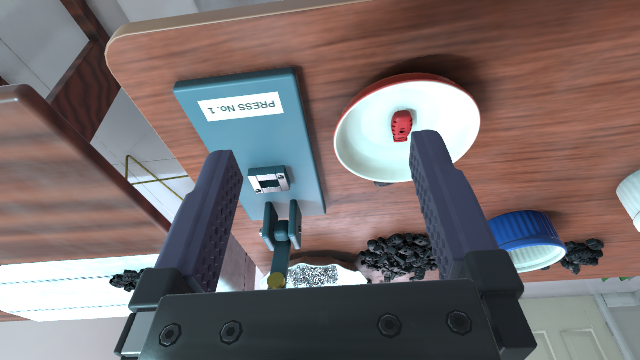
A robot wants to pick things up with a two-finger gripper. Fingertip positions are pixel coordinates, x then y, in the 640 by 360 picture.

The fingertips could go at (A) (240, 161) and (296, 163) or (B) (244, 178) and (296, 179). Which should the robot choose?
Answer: B

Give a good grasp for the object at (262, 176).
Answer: [[238, 185], [304, 168]]

